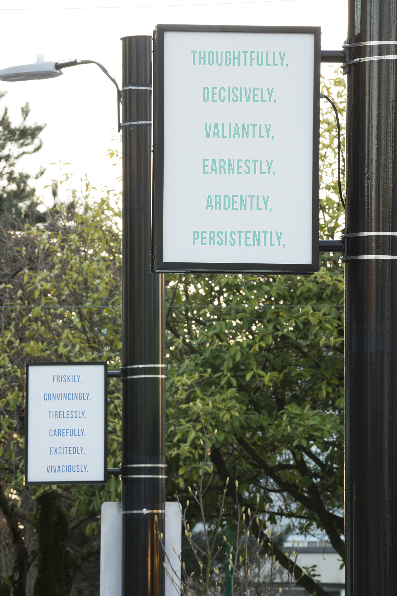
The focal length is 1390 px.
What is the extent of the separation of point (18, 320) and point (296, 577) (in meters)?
7.52

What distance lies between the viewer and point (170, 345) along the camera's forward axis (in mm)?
20594

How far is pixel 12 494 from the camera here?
26.9 meters

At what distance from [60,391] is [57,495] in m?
11.3

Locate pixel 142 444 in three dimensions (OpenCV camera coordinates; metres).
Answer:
(-0.40, 1.05, 10.01)

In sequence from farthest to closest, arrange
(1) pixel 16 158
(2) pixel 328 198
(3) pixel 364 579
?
(1) pixel 16 158, (2) pixel 328 198, (3) pixel 364 579

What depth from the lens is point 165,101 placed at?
5.69 m

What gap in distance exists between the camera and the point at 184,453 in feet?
56.9

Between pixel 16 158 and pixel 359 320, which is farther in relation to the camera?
pixel 16 158

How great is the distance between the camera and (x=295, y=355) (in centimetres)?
2055

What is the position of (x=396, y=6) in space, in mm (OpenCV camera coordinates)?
(750, -1105, 5258)

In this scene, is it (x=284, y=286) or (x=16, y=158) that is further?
(x=16, y=158)

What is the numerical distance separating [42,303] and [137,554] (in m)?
11.6

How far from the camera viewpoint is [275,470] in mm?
21766

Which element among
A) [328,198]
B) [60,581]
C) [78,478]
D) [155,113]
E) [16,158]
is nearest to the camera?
[155,113]

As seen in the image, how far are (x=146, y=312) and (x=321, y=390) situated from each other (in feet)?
29.7

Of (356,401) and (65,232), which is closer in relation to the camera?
(356,401)

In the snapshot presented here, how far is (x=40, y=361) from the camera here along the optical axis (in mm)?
21828

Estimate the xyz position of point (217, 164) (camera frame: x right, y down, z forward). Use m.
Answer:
(0.08, -0.54, 5.66)

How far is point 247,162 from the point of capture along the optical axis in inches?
221

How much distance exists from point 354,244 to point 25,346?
15.7 metres

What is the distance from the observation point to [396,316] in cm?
502

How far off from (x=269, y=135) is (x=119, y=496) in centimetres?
1392
